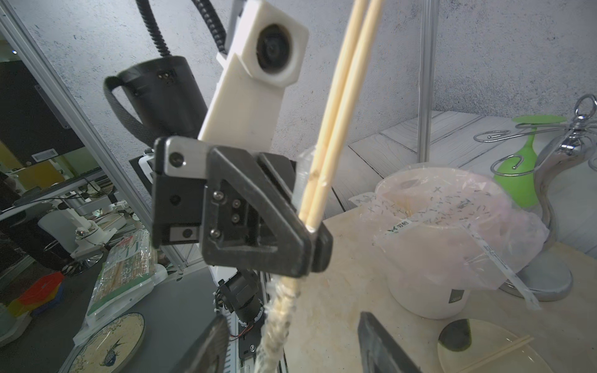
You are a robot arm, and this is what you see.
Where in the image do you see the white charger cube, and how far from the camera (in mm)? Not in frame.
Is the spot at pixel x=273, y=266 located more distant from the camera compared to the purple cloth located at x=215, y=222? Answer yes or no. Not in view.
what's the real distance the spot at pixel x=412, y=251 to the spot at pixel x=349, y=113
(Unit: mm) 330
